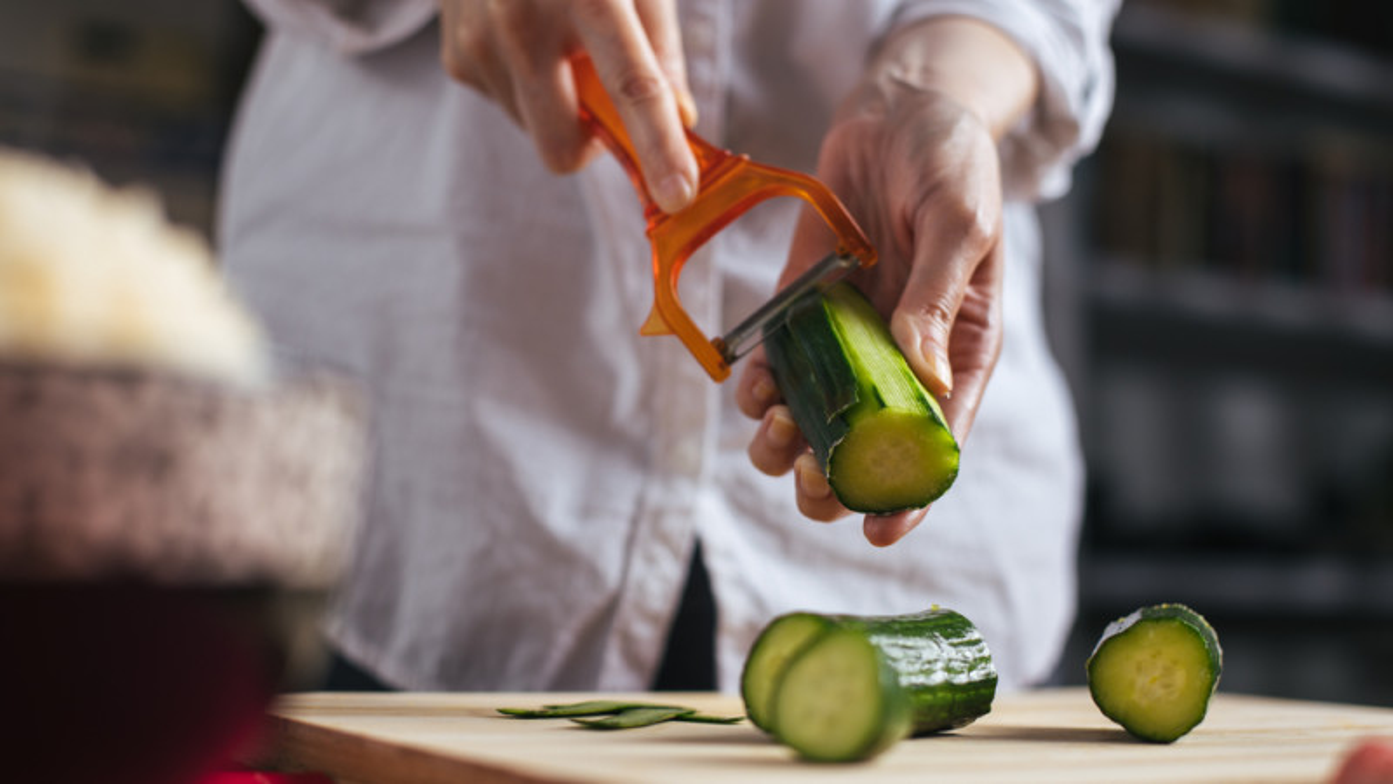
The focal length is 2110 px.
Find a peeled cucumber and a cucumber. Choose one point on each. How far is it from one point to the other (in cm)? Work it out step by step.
Peeled cucumber: at (861, 405), depth ≈ 66.1 cm
Cucumber: at (866, 680), depth ≈ 58.7 cm
Difference across the image ≈ 7.6 cm
Depth difference = 66.1 - 58.7 = 7.4 cm
Total distance = √(difference across the image² + depth difference²) = √(7.6² + 7.4²) = 10.6 cm
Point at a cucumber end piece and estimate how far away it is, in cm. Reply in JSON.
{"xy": [1157, 671], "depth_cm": 67.4}
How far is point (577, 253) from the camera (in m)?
0.856
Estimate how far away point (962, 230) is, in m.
0.707
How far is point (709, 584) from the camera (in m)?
0.820
